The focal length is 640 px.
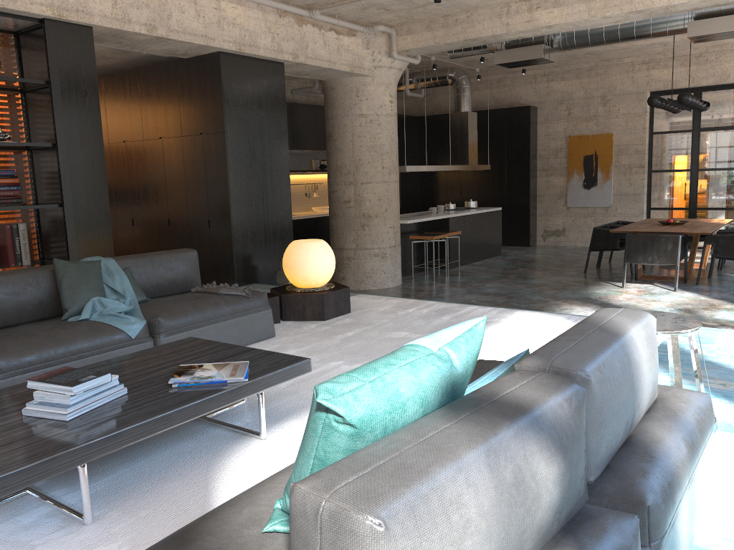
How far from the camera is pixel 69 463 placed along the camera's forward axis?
2117 millimetres

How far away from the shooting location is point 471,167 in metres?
11.9

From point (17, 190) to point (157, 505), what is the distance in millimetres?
4155

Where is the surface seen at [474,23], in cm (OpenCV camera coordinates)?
(135, -316, 796)

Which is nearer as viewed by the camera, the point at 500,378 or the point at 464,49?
the point at 500,378

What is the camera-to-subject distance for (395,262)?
950 cm

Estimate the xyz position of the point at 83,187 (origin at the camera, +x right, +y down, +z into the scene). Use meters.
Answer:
(-2.49, -0.77, 5.58)

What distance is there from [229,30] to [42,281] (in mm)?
3847

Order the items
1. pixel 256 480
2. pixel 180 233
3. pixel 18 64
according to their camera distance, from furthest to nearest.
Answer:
pixel 180 233, pixel 18 64, pixel 256 480

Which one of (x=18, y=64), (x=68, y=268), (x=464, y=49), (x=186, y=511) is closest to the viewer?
(x=186, y=511)

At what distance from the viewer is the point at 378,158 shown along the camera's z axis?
9.10 metres

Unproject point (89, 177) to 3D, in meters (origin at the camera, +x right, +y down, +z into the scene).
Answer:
(-2.45, -0.86, 5.63)

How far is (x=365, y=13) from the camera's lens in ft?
26.0

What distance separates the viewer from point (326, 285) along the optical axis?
5.59m

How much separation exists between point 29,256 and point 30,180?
789 mm

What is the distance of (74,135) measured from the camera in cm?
549

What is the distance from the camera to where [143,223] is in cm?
800

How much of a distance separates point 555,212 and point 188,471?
1248 cm

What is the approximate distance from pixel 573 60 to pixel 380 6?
21.4ft

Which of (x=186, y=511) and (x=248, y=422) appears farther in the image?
(x=248, y=422)

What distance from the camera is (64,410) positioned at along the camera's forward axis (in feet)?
7.85

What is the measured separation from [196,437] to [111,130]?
630 cm

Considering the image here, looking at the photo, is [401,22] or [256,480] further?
[401,22]
